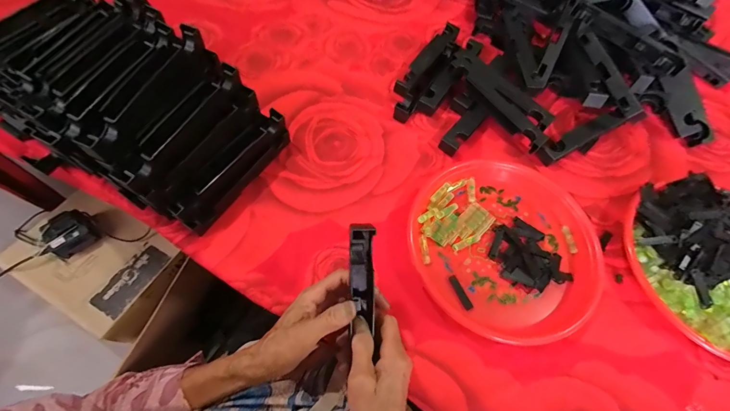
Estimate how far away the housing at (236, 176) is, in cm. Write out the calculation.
Edges: (281, 115), (182, 222)
Actual size ~ 20.4 cm
Apparent size = sqrt((281 - 182)**2 + (222 - 115)**2) = 146 px
Focal length ~ 340 px
Depth = focal length * actual size / apparent size = 340 * 20.4 / 146 = 47.5 cm
